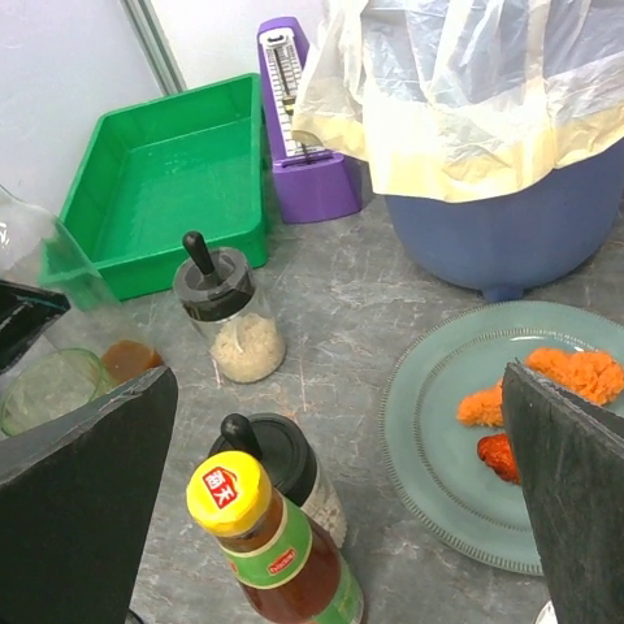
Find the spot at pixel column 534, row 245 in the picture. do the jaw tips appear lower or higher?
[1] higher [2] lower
2

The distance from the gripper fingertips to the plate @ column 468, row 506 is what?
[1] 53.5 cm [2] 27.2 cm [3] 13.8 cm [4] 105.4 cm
2

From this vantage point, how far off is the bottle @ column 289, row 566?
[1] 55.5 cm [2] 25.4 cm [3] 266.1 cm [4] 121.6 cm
2

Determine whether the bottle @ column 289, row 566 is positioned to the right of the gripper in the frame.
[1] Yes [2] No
2

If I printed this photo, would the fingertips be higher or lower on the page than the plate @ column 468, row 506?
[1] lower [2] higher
2

